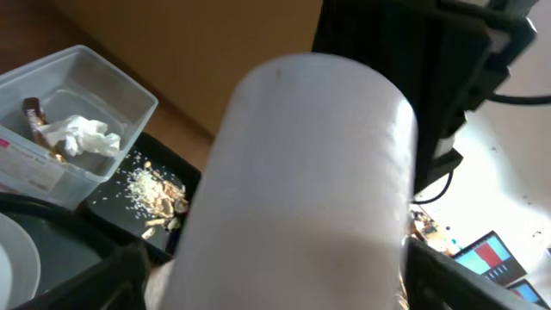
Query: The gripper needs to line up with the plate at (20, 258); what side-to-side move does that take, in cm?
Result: left 31.7 cm
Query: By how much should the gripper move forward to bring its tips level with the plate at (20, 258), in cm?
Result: 18.1 cm
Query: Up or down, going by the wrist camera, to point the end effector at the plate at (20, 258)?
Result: down
